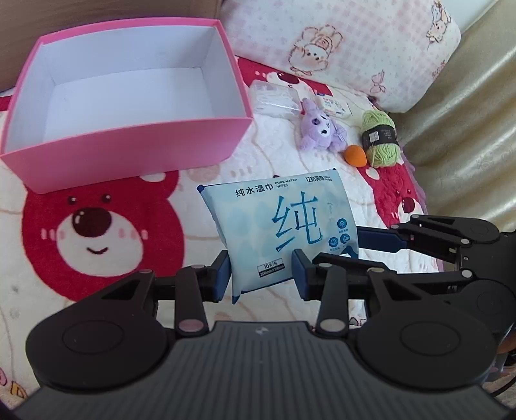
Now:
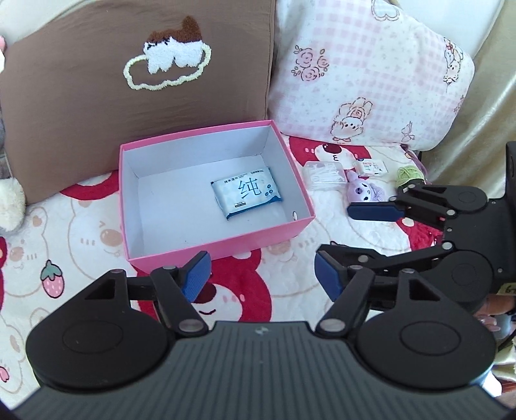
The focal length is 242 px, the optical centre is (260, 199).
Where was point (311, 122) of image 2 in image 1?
[267, 42]
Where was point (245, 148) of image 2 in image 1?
[182, 54]
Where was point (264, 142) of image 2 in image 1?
[206, 50]
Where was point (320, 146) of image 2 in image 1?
[274, 73]
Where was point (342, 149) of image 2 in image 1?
[300, 82]
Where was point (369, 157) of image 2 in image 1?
[331, 95]
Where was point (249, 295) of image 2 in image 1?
[155, 231]
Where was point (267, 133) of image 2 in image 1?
[211, 38]
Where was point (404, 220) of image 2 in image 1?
[368, 171]
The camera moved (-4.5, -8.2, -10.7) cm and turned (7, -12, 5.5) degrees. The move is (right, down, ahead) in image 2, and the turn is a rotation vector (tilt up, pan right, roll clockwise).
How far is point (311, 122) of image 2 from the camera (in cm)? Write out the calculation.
In image 1: (267, 42)
Lens distortion: too large to triangulate
Depth by eye ~ 52.7 cm
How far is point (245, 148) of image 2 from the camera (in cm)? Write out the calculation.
In image 1: (182, 54)
Lens distortion: too large to triangulate
Depth by eye ~ 49.5 cm
